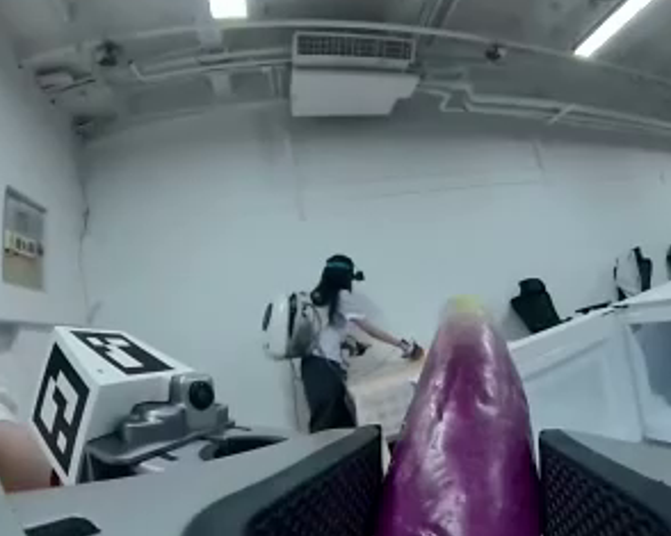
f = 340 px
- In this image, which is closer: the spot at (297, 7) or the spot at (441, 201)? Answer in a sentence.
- From the camera's viewpoint, the closer of the spot at (297, 7) and the spot at (441, 201) is the spot at (297, 7).
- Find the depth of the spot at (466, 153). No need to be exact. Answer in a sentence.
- The scene depth at the spot at (466, 153) is 10 feet.
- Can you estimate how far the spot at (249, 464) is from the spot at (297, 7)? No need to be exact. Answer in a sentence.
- The spot at (297, 7) and the spot at (249, 464) sit about 10 feet from each other.
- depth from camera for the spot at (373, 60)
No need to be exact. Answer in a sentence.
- Looking through the camera, the spot at (373, 60) is about 7 feet away.
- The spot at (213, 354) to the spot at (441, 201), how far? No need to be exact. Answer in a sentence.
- Between the spot at (213, 354) and the spot at (441, 201), the distance is 7 feet.
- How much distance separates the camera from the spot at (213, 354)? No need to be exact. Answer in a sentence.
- The range from the camera to the spot at (213, 354) is 8 feet.
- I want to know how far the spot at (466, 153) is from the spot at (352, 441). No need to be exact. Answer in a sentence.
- The Euclidean distance from the spot at (466, 153) to the spot at (352, 441) measures 11 feet.
